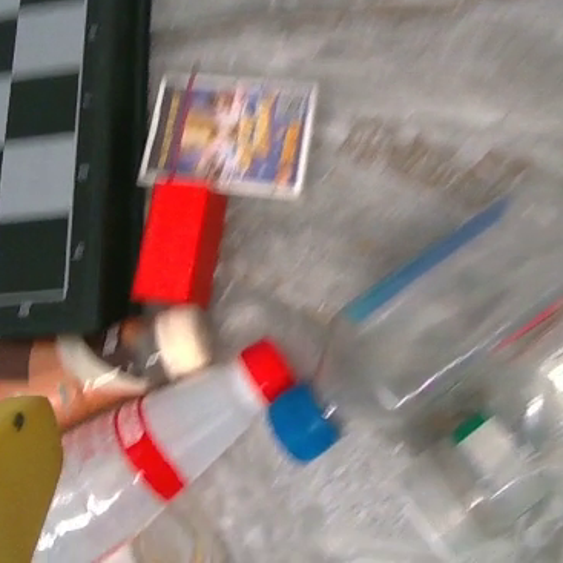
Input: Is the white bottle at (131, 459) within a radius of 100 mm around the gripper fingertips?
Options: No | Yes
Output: No
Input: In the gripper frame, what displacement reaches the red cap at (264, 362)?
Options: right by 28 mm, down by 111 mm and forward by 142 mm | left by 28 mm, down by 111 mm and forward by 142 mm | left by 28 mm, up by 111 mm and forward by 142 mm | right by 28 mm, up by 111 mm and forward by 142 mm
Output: left by 28 mm, down by 111 mm and forward by 142 mm
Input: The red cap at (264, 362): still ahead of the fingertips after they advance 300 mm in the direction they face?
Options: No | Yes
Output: No
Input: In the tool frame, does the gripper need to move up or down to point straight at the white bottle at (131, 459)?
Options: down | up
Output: down
